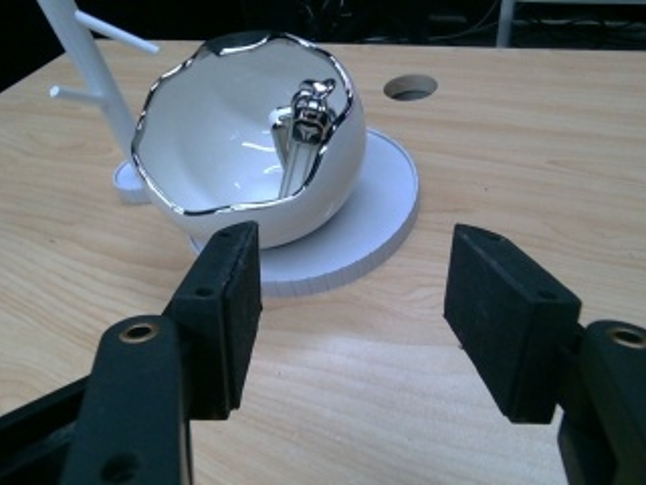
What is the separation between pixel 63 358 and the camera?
26.6cm

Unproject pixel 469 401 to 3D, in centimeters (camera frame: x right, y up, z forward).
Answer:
(7.0, -7.5, 20.9)

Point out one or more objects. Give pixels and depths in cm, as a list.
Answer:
- bowl [237,152]: 30.5 cm

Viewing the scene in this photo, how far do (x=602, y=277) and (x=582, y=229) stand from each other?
0.037 m

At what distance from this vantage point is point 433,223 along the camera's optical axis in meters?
0.290

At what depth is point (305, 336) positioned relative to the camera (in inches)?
9.74

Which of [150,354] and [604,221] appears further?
[604,221]

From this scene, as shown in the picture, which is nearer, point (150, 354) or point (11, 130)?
point (150, 354)

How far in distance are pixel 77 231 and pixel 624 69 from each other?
0.477 metres

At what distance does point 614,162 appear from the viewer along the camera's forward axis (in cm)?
30.1

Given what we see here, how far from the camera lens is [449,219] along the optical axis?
28.9 cm

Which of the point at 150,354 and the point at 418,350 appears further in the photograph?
the point at 418,350

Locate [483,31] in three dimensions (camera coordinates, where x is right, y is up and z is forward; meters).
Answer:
(0.645, 0.849, 1.762)

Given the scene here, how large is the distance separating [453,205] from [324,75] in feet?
0.398

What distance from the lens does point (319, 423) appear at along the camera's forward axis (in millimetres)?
213

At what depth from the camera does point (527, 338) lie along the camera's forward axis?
7.4 cm

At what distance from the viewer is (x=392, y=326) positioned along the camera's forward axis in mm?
243

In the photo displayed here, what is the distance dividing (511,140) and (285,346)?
0.231 m
